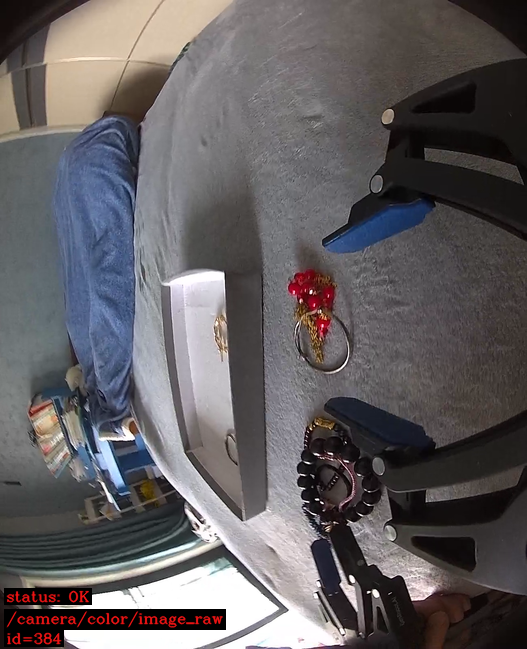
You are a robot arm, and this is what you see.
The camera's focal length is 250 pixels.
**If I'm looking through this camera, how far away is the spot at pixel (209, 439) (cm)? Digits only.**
36.7

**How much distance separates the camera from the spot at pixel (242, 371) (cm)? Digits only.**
21.2

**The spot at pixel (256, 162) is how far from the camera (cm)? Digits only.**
20.1

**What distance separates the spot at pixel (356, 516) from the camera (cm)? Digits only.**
14.6

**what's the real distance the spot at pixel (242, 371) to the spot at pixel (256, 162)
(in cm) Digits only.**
19.7

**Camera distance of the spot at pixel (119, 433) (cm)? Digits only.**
90.6

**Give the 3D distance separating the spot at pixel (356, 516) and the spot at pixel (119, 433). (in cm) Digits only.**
110.1

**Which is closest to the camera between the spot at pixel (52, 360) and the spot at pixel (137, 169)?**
spot at pixel (137, 169)

